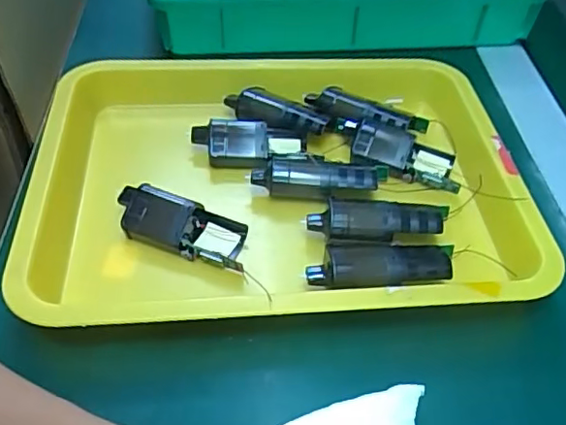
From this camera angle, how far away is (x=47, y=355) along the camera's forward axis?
328mm

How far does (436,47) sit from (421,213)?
0.277 meters

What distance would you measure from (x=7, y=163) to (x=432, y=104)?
1.200 ft

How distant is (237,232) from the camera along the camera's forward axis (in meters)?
0.392

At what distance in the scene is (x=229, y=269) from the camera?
373 mm

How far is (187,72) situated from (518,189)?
0.919ft

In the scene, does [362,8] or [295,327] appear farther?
[362,8]

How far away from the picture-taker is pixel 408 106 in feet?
1.710

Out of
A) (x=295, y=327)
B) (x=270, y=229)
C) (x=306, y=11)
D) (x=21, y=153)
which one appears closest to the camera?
(x=295, y=327)

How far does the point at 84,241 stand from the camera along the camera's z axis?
1.301ft

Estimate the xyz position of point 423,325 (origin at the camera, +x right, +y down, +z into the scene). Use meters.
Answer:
(0.086, 0.069, 0.349)

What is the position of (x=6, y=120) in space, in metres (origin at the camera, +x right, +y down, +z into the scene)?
(-0.216, -0.070, 0.470)

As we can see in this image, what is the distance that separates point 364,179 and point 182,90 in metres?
0.181

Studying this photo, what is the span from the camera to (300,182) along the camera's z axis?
419 mm

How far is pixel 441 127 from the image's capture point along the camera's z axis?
0.494 metres

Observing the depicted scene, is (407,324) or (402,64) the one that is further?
(402,64)

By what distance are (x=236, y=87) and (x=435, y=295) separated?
259mm

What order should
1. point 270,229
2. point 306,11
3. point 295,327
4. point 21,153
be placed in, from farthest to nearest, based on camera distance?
1. point 306,11
2. point 21,153
3. point 270,229
4. point 295,327

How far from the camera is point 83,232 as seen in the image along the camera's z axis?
402 millimetres

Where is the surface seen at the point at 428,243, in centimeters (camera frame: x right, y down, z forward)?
(9.6, 2.0, 37.9)

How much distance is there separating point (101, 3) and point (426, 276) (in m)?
0.724

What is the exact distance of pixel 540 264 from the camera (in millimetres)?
351

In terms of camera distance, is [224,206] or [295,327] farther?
[224,206]
